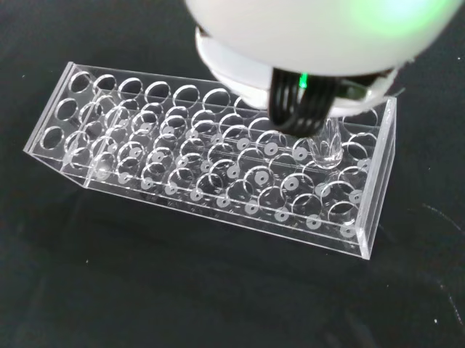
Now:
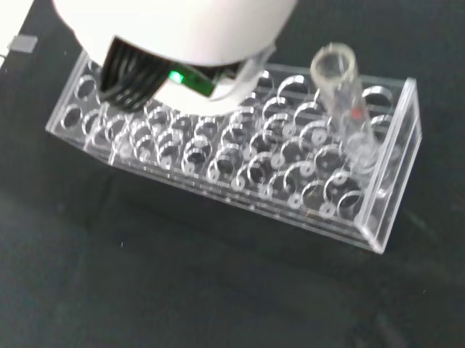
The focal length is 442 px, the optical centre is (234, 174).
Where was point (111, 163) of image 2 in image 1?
[86, 184]
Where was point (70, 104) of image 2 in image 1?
[50, 125]
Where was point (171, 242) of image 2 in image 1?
[155, 262]
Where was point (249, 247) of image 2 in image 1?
[237, 262]
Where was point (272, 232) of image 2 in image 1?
[259, 246]
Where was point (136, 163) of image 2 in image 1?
[116, 184]
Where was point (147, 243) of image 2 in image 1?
[130, 265]
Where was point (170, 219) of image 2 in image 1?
[153, 239]
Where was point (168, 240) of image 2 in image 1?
[153, 260]
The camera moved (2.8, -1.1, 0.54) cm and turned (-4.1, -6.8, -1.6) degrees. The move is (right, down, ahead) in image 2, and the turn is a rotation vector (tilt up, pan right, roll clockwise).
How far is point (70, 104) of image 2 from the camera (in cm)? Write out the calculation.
In image 1: (50, 125)
Lens distortion: small
Without the rotation = (50, 125) rotated by (4.1, 6.8, 1.6) degrees = (109, 91)
Disparity in x = 109 - 70 = 39 px
Pixels from centre = 109 - 234 = -125 px
Depth = (focal length * move right - pixels from centre * move ahead) / disparity = (442 * 2.8 - (-125) * 0.54) / 39 = (1237.6 - (-67.5)) / 39 = 1305.1 / 39 = 33.5 cm
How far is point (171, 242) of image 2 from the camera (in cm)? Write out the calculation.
In image 1: (155, 262)
Lens distortion: small
Without the rotation = (155, 262) rotated by (4.1, 6.8, 1.6) degrees = (207, 227)
Disparity in x = 207 - 171 = 36 px
Pixels from centre = 207 - 234 = -27 px
Depth = (focal length * move right - pixels from centre * move ahead) / disparity = (442 * 2.8 - (-27) * 0.54) / 36 = (1237.6 - (-14.58)) / 36 = 1252.18 / 36 = 34.8 cm
